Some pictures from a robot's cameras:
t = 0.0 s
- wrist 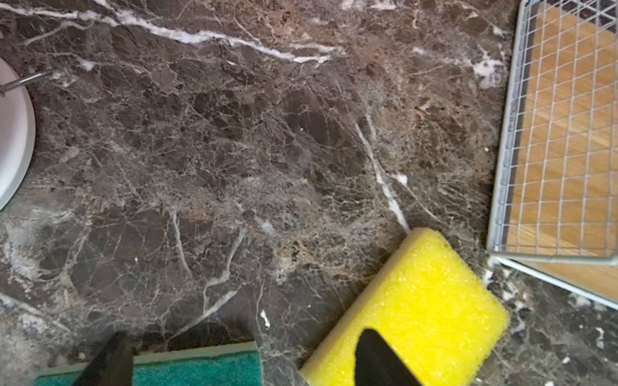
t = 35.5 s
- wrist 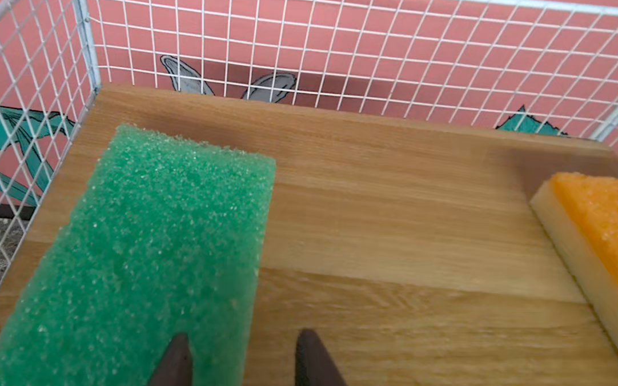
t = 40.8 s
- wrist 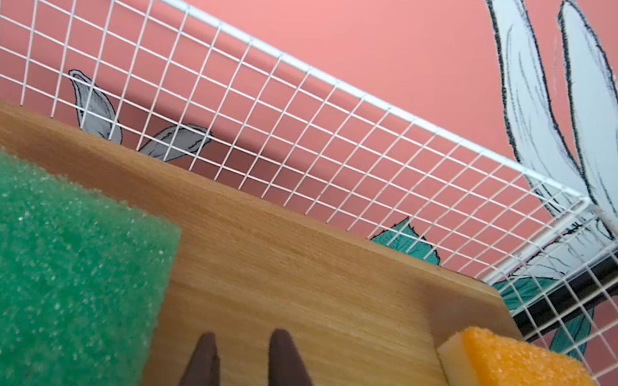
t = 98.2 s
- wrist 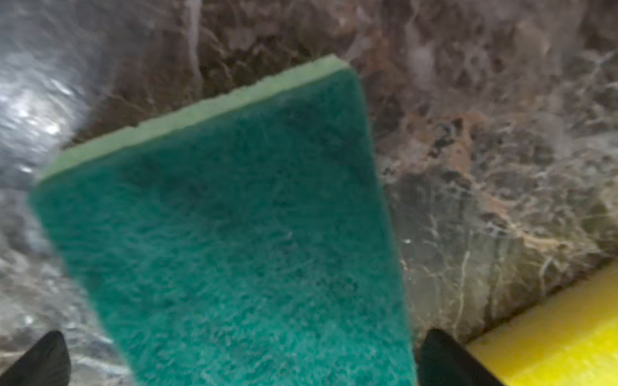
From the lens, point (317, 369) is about 11.0 cm away.
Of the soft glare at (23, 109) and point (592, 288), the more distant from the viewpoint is point (592, 288).
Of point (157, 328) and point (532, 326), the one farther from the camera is point (532, 326).
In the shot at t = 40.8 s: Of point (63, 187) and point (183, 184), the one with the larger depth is point (183, 184).
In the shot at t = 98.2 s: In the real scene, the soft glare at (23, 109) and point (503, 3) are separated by 11.4 cm, point to point.
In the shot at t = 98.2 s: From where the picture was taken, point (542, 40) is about 10.2 cm away.
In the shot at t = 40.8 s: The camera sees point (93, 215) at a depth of 10.9 cm.
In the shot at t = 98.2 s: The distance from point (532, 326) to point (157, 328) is 11.9 cm.
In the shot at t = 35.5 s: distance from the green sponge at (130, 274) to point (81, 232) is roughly 2.2 cm
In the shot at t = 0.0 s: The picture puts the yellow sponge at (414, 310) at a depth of 25.2 cm.
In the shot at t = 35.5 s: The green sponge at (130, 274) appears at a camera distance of 11.5 cm.
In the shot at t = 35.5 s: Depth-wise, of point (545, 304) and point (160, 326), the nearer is point (160, 326).
